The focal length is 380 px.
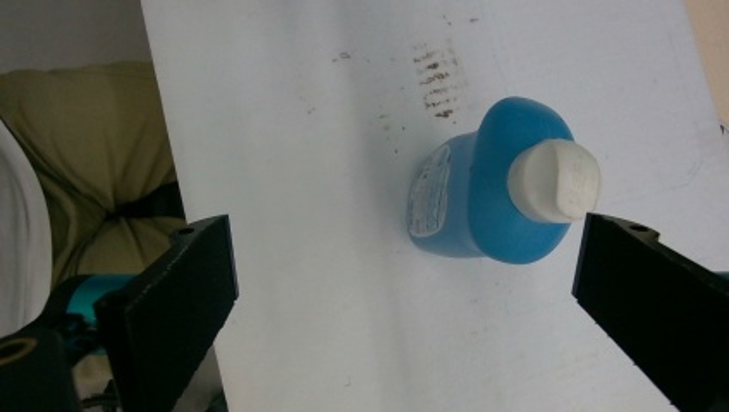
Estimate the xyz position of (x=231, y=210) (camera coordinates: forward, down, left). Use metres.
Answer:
(0.313, 0.004, 0.111)

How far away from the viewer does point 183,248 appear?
0.077m

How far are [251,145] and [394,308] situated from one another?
185 mm

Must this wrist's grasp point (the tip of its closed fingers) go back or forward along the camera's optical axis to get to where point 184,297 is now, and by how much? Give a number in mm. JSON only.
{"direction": "back", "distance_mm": 38}

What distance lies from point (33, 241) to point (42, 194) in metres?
0.050

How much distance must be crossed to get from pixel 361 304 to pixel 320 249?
0.191 ft

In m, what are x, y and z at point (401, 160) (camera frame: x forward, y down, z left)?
(0.329, -0.040, -0.033)

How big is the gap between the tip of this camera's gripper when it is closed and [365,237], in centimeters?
21.0

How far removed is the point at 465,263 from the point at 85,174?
43.6 cm

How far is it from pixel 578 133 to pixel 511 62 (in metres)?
0.090

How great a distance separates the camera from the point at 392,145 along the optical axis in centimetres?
32.9

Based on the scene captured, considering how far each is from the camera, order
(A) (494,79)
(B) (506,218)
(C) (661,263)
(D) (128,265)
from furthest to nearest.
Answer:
(D) (128,265) > (A) (494,79) > (B) (506,218) > (C) (661,263)

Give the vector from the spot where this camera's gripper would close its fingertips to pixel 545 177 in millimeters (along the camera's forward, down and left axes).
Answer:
(25, -17, -58)

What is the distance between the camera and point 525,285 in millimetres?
330

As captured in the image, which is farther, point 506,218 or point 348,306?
point 348,306

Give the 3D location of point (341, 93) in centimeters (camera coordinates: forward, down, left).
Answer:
(32.8, -9.9, 2.0)

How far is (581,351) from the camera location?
0.330 metres

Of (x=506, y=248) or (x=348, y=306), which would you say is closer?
(x=506, y=248)

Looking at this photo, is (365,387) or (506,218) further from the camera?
(365,387)

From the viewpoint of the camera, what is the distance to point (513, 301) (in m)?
0.328

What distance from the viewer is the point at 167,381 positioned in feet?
0.221

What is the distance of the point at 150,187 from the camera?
50.2cm

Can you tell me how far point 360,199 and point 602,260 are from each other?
0.244 m

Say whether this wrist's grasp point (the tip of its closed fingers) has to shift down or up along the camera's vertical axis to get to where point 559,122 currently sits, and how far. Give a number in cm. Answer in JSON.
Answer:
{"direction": "up", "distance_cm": 4.4}

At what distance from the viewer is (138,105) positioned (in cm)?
43.5

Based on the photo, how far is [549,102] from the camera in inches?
13.56

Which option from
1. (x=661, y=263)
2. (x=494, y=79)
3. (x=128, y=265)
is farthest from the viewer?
(x=128, y=265)
